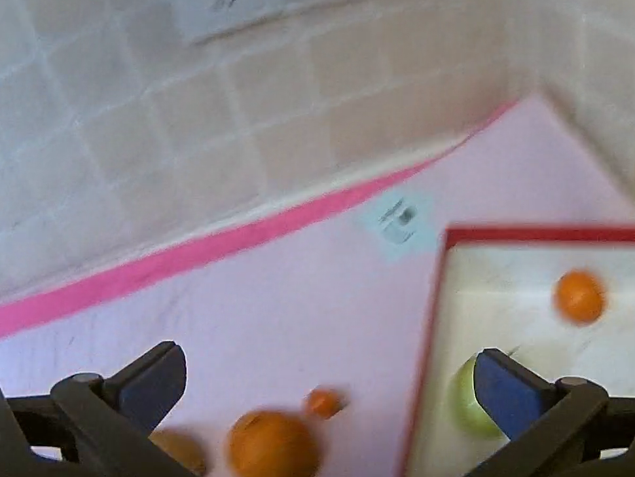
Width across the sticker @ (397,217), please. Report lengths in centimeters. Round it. 6 cm
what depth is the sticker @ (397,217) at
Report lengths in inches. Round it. 18 in
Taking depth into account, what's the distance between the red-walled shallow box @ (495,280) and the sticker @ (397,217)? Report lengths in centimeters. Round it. 12 cm
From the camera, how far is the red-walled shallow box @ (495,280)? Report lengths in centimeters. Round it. 38 cm
